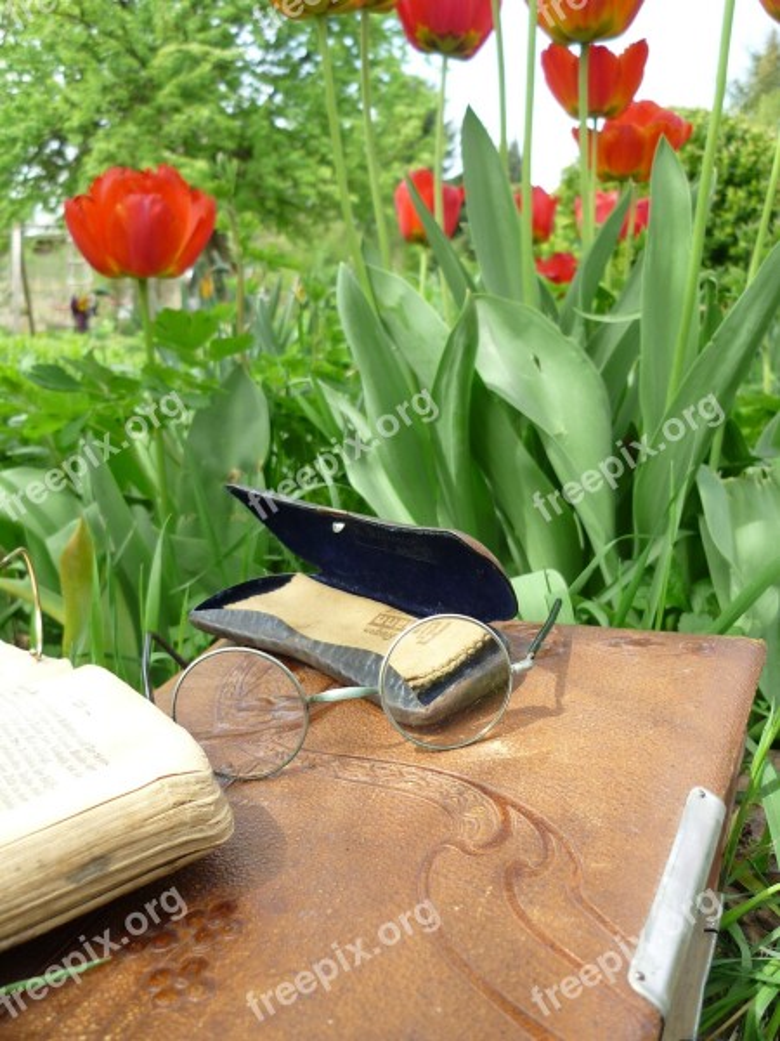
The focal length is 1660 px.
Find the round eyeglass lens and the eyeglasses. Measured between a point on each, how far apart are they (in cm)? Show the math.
Round eyeglass lens: pixel (446, 680), depth ≈ 56.2 cm
Eyeglasses: pixel (408, 687), depth ≈ 55.7 cm
Difference in the image plane ≈ 1.3 cm
Depth difference = 56.2 - 55.7 = 0.5 cm
Distance = sqrt(difference in the image plane^2 + depth difference^2) = sqrt(1.3^2 + 0.5^2) = 1.4 cm
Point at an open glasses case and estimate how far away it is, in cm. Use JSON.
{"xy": [354, 587], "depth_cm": 65.4}
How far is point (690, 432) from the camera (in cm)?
72.3
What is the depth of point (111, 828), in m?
0.443
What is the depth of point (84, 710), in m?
0.496
